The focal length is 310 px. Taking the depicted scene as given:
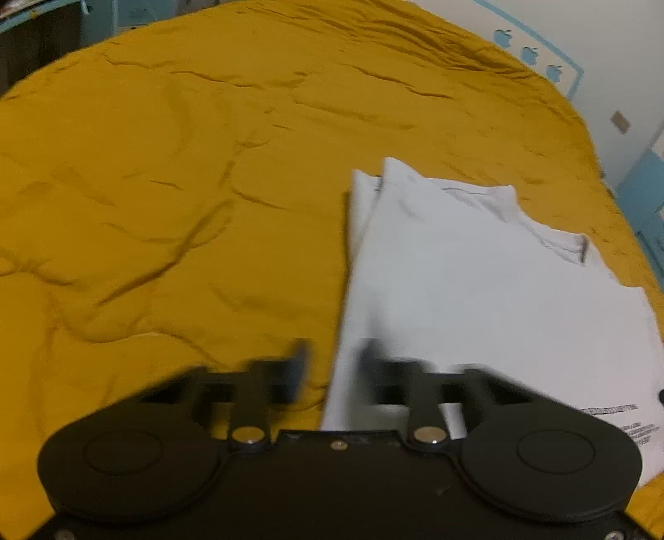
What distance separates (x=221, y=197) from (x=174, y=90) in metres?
0.188

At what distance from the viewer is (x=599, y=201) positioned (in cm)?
64.1

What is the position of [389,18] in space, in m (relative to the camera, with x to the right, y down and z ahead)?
(0.177, -0.903, 0.844)

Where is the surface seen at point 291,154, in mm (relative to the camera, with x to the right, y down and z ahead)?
(-42, -101, 259)

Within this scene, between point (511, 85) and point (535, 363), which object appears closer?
point (535, 363)

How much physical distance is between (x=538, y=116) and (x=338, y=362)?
1295 mm

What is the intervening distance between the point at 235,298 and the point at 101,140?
0.194 meters

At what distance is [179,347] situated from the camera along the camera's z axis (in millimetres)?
136

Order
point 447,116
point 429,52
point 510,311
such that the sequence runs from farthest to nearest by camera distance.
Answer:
point 429,52 → point 447,116 → point 510,311

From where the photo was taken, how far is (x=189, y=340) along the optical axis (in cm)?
13.8

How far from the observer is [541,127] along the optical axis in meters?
0.902

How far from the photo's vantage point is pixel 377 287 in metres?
0.182

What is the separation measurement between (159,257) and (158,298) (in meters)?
0.027

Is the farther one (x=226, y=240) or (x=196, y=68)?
(x=196, y=68)

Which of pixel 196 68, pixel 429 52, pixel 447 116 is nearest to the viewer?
pixel 196 68

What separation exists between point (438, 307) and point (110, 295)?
0.186 metres

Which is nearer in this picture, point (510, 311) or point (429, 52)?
point (510, 311)

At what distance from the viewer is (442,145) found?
1.304 ft

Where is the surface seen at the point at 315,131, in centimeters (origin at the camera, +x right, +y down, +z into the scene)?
(-2.5, -14.2, 30.0)

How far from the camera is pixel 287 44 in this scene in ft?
1.692

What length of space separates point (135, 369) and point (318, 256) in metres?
0.127

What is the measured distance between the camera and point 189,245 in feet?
0.565

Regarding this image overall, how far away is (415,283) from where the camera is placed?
0.612 ft
